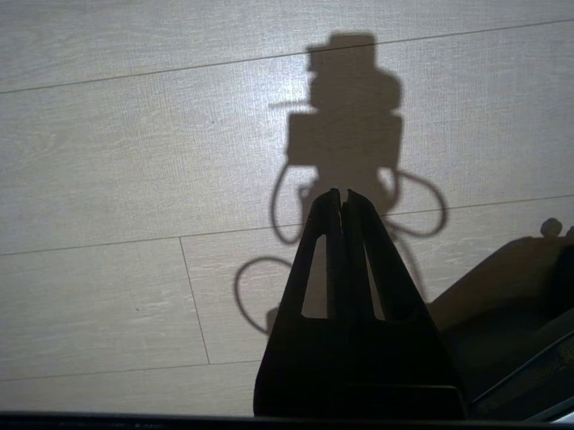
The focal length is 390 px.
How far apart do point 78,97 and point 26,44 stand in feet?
0.246

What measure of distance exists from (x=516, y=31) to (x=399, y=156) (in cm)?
17.8

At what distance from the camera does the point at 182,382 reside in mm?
565

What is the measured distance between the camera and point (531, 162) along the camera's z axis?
1.451 feet

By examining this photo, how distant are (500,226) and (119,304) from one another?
507mm

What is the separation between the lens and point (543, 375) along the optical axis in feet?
0.947

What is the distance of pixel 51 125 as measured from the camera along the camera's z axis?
47.0cm

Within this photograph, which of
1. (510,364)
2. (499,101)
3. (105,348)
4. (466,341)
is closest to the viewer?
(510,364)

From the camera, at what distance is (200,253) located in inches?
19.83

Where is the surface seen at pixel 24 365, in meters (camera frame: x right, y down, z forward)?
(-0.381, 0.220, 0.577)

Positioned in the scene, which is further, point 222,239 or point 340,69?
point 222,239

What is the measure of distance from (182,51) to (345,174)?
0.749 feet

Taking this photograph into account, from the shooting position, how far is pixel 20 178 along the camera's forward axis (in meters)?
0.493

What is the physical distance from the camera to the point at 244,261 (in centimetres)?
50.2

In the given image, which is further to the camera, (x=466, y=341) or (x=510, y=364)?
(x=466, y=341)

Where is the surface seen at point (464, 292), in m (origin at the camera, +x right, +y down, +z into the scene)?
(0.234, 0.103, 0.496)

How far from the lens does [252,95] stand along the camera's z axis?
0.443 metres

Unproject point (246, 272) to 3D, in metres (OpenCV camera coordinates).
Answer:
(-0.053, 0.074, 0.507)

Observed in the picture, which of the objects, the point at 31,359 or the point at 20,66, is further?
the point at 31,359

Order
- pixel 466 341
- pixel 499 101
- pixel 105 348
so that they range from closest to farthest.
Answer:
pixel 499 101, pixel 466 341, pixel 105 348

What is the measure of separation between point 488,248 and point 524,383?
211mm

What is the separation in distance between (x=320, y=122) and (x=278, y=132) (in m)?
0.050

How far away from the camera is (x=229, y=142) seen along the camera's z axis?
0.460 metres
